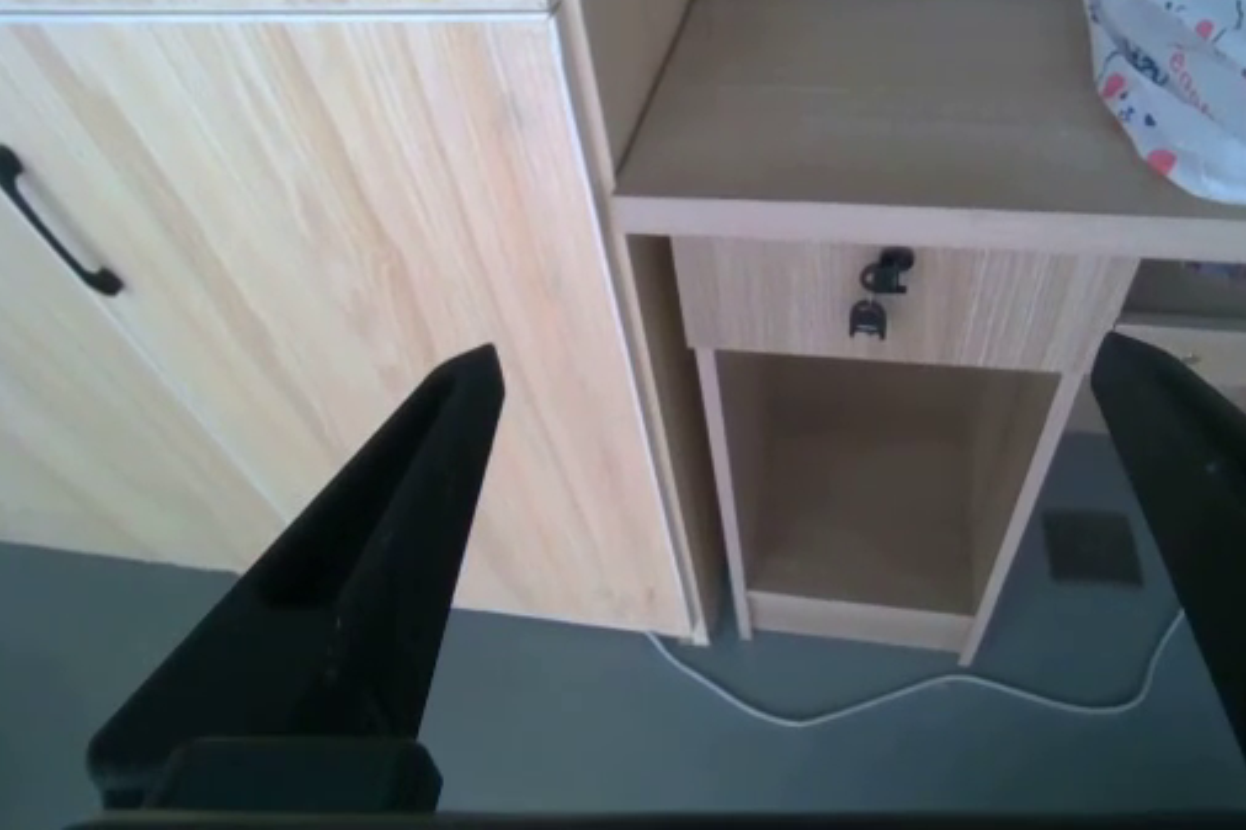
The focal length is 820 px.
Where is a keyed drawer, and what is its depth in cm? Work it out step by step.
Location: (996, 309)
Edges: (680, 289), (1115, 316)
Size in the image = √((1115 - 680)² + (316 - 289)²) = 436 px
True size ≈ 28.0 cm
Depth = focal length × true size / size in the image = 820 × 28.0 / 436 = 52.7 cm
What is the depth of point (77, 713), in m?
0.95
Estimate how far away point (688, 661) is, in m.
0.99
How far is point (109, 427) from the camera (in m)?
0.78
